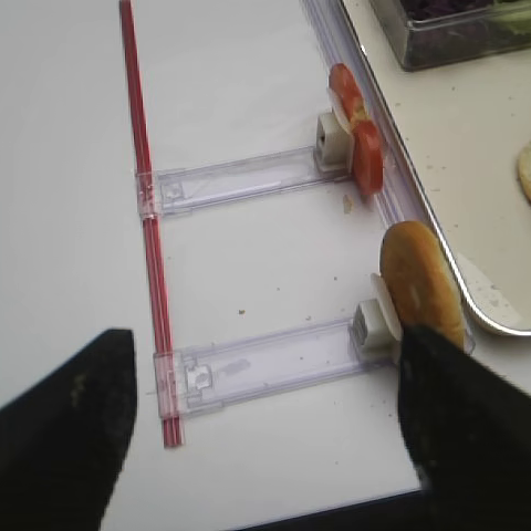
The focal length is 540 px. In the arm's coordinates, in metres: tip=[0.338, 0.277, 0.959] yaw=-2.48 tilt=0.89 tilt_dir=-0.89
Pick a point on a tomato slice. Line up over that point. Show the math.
Tomato slice: at (367, 163)
Going straight down, the gripper lands at: (274, 475)
Gap right in the image: about 0.062 m
Gap up in the image: about 0.174 m
Image right, in the arm's axes = (cos(yaw), sin(yaw)) = (cos(-2.48), sin(-2.48)) = (-0.789, -0.614)
Image up, in the arm's axes = (-sin(yaw), cos(yaw)) = (0.614, -0.789)
Move = gap right * image right + gap up * image up = 0.062 * (-0.789, -0.614) + 0.174 * (0.614, -0.789) = (0.058, -0.175) m
Target = tip + move = (0.338, 0.277) + (0.058, -0.175) = (0.396, 0.102) m
Distance to move = sqrt(0.058^2 + (-0.175)^2) = 0.184 m
Lined up to begin with (within 0.02 m)? 0.184 >= 0.02, so no
